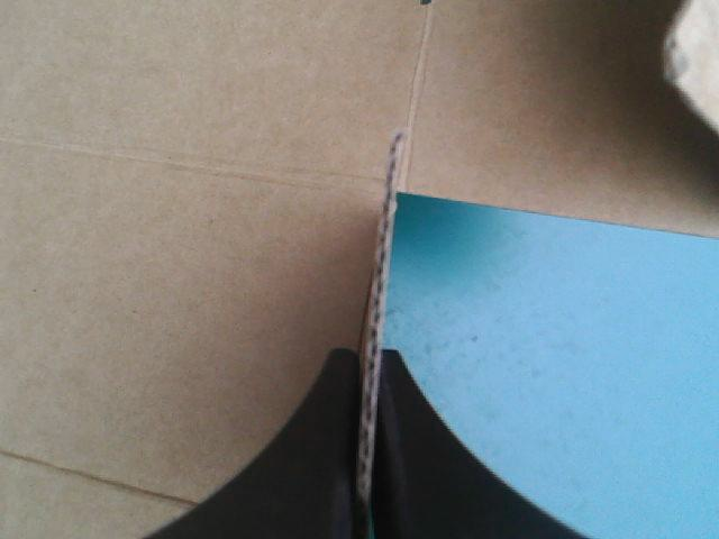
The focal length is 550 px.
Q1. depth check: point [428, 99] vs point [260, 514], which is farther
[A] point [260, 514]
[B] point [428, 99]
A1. B

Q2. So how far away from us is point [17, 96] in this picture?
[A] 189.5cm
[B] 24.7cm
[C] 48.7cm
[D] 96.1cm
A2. B

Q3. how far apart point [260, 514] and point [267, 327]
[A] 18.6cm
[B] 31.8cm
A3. A

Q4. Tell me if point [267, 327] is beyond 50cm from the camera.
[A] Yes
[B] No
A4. B

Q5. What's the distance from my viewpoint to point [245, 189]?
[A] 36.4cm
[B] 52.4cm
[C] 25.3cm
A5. C

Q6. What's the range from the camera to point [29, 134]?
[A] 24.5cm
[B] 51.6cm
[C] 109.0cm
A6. A

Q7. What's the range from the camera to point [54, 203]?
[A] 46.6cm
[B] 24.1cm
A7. B

